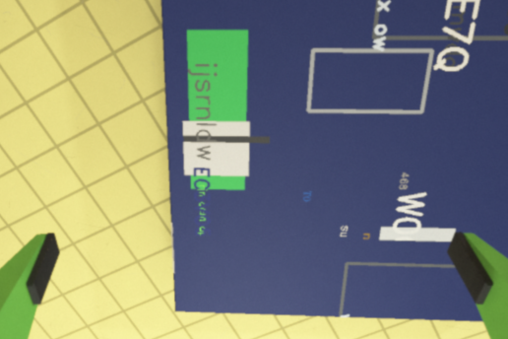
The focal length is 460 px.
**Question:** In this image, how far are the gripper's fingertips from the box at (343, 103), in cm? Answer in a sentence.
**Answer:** The gap is 9.0 cm.

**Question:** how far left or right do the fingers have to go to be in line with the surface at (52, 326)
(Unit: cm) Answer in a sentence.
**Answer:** That's 11.0 cm to the left.

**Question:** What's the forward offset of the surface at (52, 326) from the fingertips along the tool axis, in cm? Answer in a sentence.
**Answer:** It's 7.9 cm.

